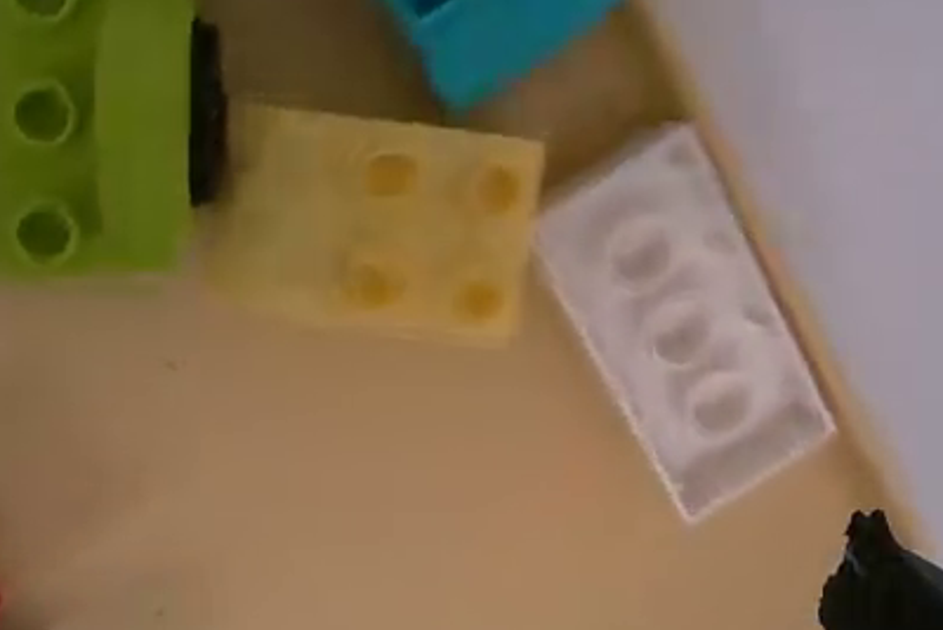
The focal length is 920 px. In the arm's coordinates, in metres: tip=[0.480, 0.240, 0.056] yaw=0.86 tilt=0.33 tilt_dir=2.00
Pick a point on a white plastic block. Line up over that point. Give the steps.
White plastic block: at (684, 322)
Where the gripper would land: (319, 394)
Error right in the picture ≈ 0.062 m
Error up in the picture ≈ 0.012 m
Picture right, in the arm's axes = (cos(yaw), sin(yaw)) = (cos(0.86), sin(0.86)) = (0.652, 0.758)
Picture up, in the arm's axes = (-sin(yaw), cos(yaw)) = (-0.758, 0.652)
Move = error right * picture right + error up * picture up = 0.062 * (0.652, 0.758) + 0.012 * (-0.758, 0.652) = (0.031, 0.055) m
New position = tip + move = (0.480, 0.240) + (0.031, 0.055) = (0.511, 0.295) m
Length of the move = sqrt(0.031^2 + 0.055^2) = 0.063 m
Lined up before moving (within 0.02 m)? 0.063 >= 0.02, so no
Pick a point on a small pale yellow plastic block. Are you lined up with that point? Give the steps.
Small pale yellow plastic block: at (378, 227)
Where the gripper would land: (319, 394)
Error right in the picture ≈ 0.008 m
Error up in the picture ≈ 0.032 m
Picture right, in the arm's axes = (cos(yaw), sin(yaw)) = (cos(0.86), sin(0.86)) = (0.652, 0.758)
Picture up, in the arm's axes = (-sin(yaw), cos(yaw)) = (-0.758, 0.652)
Move = error right * picture right + error up * picture up = 0.008 * (0.652, 0.758) + 0.032 * (-0.758, 0.652) = (-0.019, 0.027) m
New position = tip + move = (0.480, 0.240) + (-0.019, 0.027) = (0.461, 0.267) m
Length of the move = sqrt((-0.019)^2 + 0.027^2) = 0.033 m
Lined up (within 0.02 m)? 0.033 >= 0.02, so no
